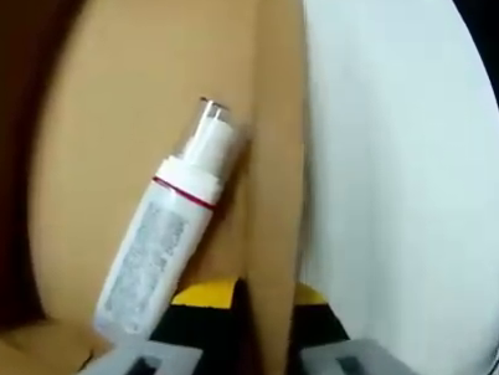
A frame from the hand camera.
Would the white bottle make it through a 5cm-wide passage? Return a boolean. -> True
